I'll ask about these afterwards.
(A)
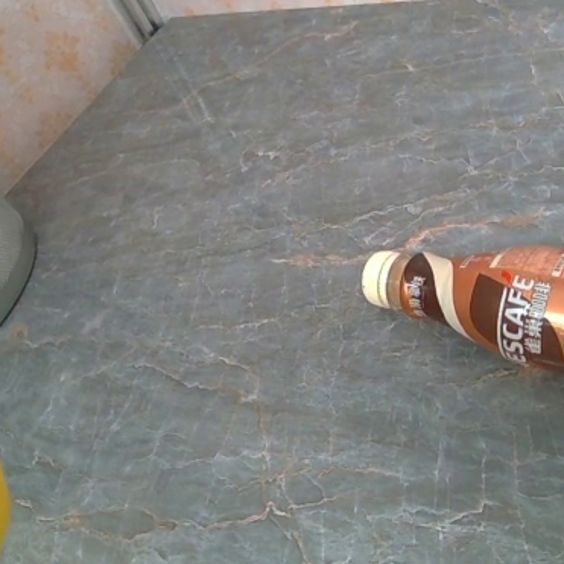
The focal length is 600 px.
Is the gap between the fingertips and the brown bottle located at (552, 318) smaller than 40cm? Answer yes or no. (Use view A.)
Yes.
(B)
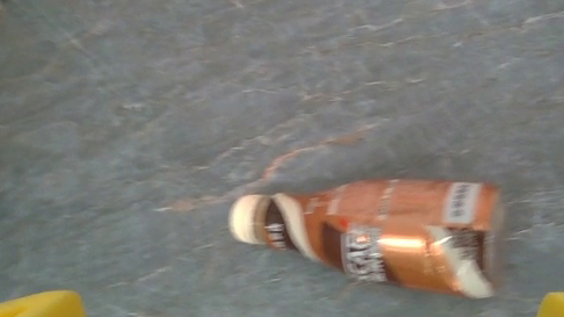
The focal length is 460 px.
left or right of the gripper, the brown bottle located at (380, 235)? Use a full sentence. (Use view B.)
With respect to the fingers, the brown bottle located at (380, 235) is located on the right.
